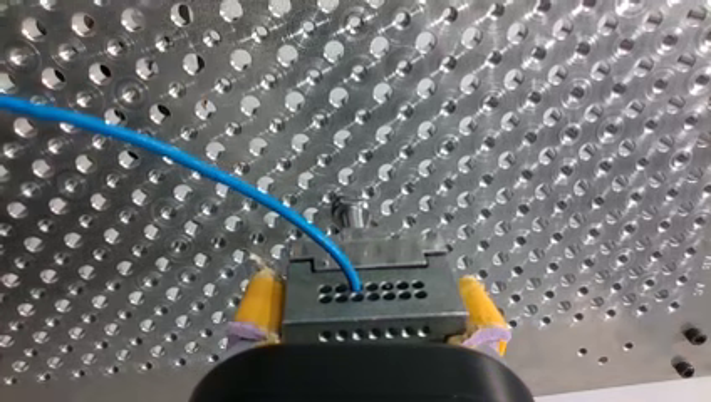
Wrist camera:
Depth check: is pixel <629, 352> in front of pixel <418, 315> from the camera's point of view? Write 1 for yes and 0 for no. 0
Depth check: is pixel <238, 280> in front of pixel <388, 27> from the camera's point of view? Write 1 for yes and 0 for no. 0
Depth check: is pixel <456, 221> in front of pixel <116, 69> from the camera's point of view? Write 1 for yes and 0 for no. 0
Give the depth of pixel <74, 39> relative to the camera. 21 centimetres
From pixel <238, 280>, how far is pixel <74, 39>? 14 centimetres
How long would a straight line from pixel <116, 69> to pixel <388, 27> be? 12 centimetres
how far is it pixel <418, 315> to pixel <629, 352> 28 centimetres
